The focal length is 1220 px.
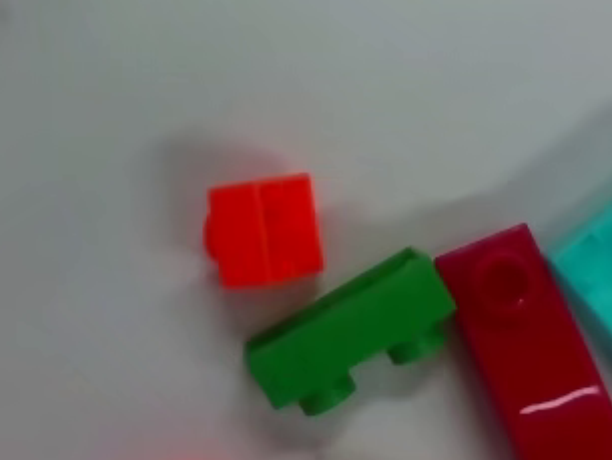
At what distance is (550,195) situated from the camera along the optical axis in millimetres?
200

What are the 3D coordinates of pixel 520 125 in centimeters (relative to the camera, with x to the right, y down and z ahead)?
(3.4, -1.7, 19.9)

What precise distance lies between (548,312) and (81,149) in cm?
7.7

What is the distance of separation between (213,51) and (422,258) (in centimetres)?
4.7

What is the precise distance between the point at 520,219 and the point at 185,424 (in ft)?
0.205

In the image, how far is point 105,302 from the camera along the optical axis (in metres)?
0.196

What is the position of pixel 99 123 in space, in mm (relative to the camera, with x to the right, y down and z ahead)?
(-33, -17, 195)

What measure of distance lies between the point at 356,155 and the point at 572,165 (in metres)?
0.034

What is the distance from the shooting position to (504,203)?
199 mm

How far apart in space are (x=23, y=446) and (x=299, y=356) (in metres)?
0.049

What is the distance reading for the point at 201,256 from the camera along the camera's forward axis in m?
0.197

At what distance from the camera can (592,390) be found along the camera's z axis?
190mm

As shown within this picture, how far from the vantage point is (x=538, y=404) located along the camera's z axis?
0.623 feet

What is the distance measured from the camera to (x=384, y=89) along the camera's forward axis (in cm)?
19.8

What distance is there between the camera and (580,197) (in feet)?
0.656

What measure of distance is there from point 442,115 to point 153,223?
0.162 ft

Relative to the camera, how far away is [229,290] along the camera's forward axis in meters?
0.197

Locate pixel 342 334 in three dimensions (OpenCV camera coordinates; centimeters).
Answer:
(0.5, 1.5, 18.4)
